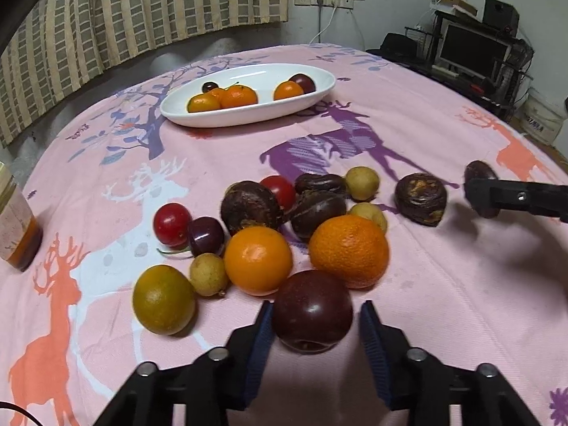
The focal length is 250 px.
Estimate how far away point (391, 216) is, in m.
0.178
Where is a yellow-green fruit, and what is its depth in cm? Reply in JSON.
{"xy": [164, 299], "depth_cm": 10.3}
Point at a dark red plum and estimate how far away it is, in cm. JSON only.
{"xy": [313, 310], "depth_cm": 10.0}
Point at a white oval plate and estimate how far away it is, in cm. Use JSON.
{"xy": [256, 117], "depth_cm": 23.0}
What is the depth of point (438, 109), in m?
0.316
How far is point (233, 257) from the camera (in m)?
0.117
